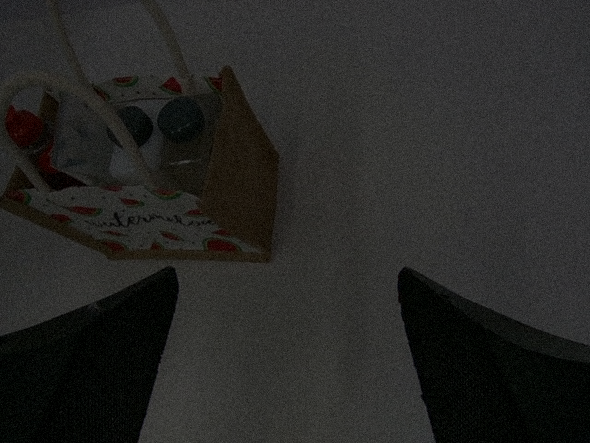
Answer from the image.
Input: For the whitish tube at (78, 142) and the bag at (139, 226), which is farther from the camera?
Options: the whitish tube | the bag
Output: the bag
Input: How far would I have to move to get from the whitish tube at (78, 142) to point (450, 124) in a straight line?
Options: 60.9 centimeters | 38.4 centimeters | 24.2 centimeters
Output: 38.4 centimeters
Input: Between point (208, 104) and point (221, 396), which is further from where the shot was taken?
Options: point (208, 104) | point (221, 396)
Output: point (221, 396)
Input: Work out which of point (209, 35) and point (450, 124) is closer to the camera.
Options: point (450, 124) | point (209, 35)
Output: point (450, 124)
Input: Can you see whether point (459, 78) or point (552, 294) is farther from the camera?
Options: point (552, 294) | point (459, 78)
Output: point (459, 78)
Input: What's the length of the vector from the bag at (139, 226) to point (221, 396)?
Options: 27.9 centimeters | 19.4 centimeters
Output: 19.4 centimeters
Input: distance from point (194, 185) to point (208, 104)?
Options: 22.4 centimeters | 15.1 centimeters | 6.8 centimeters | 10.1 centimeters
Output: 6.8 centimeters
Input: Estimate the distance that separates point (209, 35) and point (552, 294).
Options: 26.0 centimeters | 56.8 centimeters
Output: 56.8 centimeters
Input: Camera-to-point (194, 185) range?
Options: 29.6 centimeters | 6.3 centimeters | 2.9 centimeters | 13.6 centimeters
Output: 29.6 centimeters
